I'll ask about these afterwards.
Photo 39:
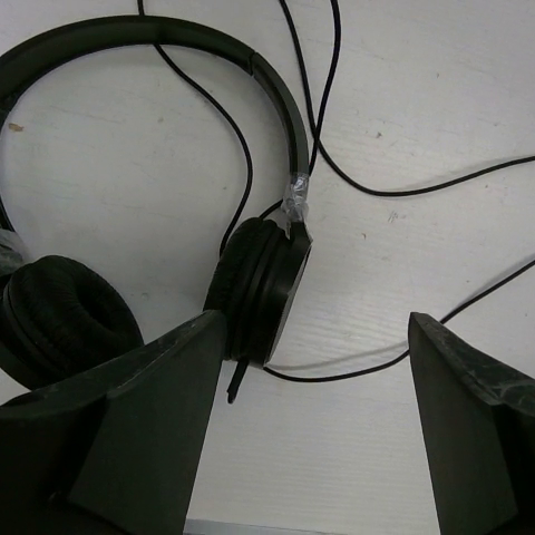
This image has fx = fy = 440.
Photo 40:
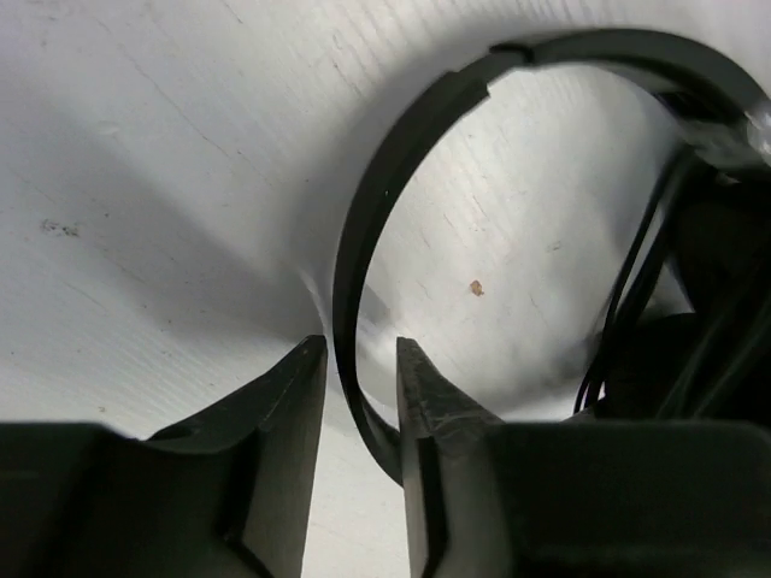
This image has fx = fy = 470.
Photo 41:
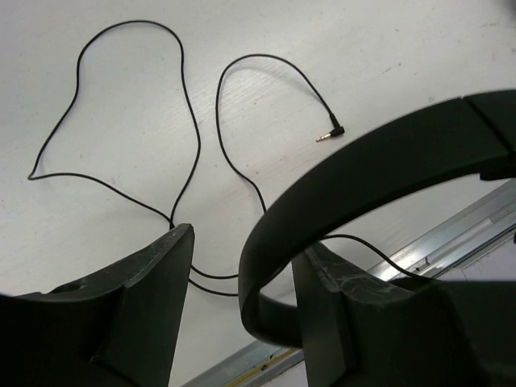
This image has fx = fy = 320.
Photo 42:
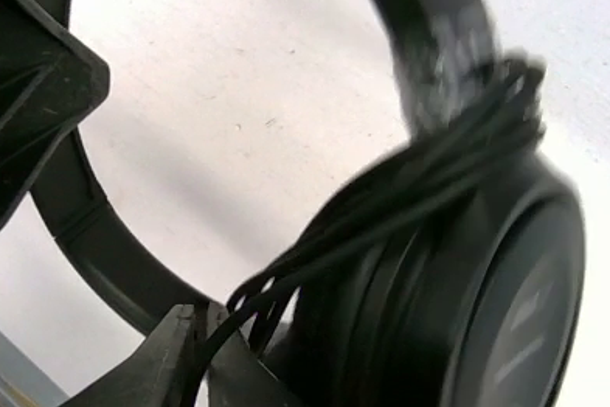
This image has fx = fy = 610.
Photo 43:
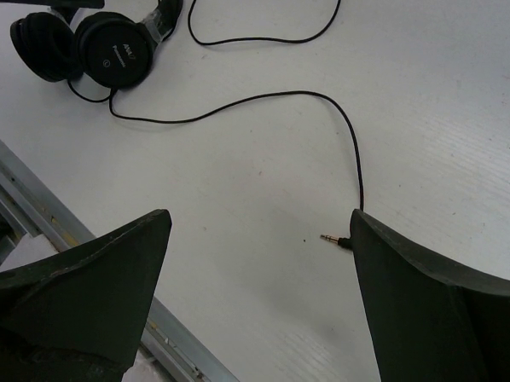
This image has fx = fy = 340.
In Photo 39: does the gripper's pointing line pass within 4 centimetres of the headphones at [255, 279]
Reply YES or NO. YES
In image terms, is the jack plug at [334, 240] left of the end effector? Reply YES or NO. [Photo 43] NO
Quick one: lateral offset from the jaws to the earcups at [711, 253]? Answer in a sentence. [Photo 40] Measured sideways from the fingers, the position of the earcups at [711, 253] is 10.6 centimetres right.
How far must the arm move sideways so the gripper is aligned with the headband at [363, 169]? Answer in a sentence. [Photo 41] Taken left-right from the claw, the headband at [363, 169] is located 3.3 centimetres right.
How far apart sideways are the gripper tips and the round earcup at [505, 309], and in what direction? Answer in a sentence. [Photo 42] For the fingers to line up with the round earcup at [505, 309], the hand should shift 7.0 centimetres right.
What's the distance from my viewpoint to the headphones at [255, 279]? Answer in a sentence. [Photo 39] Seen from the camera, the headphones at [255, 279] lie at a depth of 18.1 centimetres.
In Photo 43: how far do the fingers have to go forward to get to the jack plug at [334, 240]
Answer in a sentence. Measured along the approach axis, the fingertips are short of the jack plug at [334, 240] by 4.2 centimetres.
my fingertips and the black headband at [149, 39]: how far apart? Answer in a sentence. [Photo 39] Measured from the fingertips, the black headband at [149, 39] is 16.7 centimetres away.
